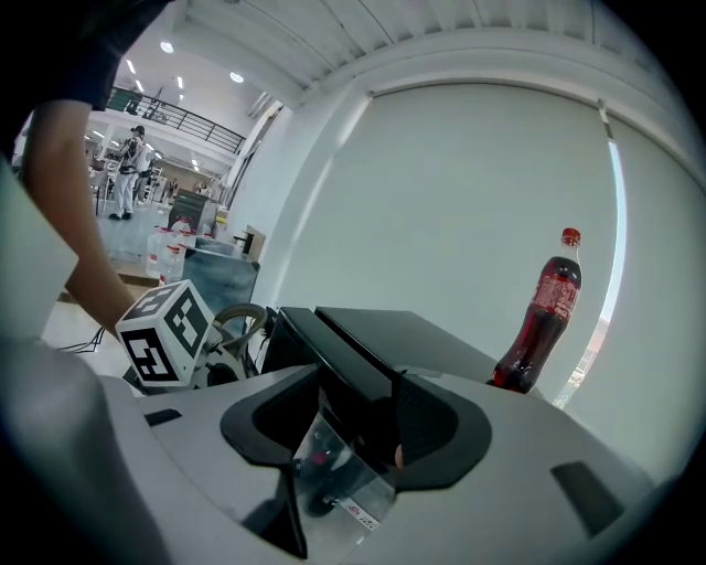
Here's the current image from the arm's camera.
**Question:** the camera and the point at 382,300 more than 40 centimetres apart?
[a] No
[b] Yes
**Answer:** b

